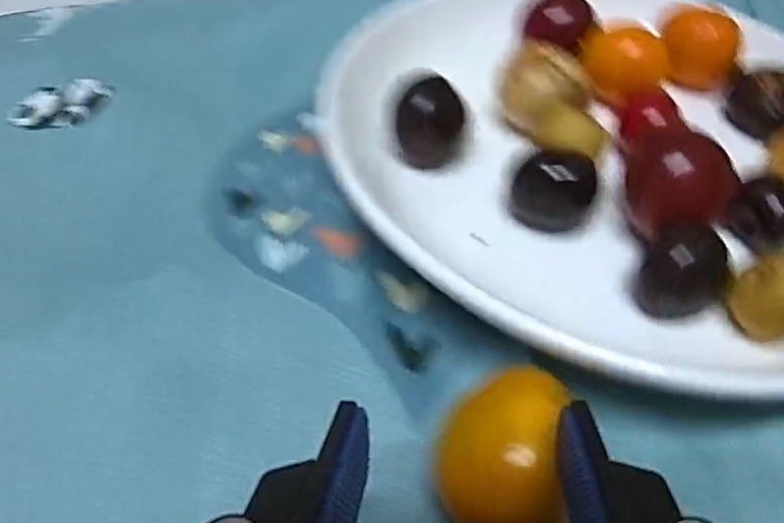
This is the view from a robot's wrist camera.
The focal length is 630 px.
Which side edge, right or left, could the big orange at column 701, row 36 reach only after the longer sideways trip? left
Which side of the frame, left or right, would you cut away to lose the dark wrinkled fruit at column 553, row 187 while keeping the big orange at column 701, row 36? left
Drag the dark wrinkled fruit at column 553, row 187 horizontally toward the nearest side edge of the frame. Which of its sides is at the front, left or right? right
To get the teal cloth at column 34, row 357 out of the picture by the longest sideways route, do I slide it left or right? right
